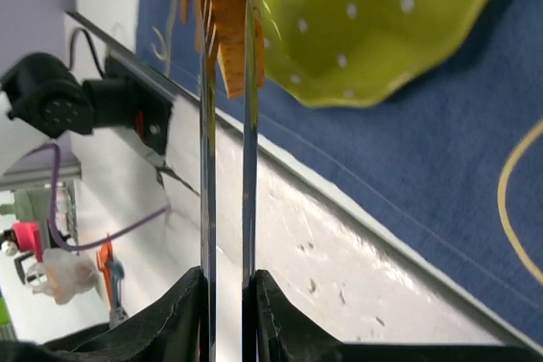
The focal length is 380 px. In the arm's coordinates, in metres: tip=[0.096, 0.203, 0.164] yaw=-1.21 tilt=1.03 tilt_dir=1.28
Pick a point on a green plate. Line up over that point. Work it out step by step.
Green plate: at (335, 52)
Where the gripper would land: (425, 212)
Error right in the image ≈ -0.072 m
Error up in the image ≈ 0.096 m
Image right, in the arm's axes = (cos(yaw), sin(yaw)) = (cos(-1.21), sin(-1.21)) = (0.353, -0.936)
Image up, in the arm's axes = (-sin(yaw), cos(yaw)) = (0.936, 0.353)
Move = error right × image right + error up × image up = -0.072 × (0.353, -0.936) + 0.096 × (0.936, 0.353) = (0.064, 0.101) m
Goal = tip + move = (0.096, 0.203) + (0.064, 0.101) = (0.160, 0.304) m
Distance to move = √(0.064² + 0.101²) = 0.120 m
Lined up before moving (within 0.02 m)? 0.120 ≥ 0.02, so no
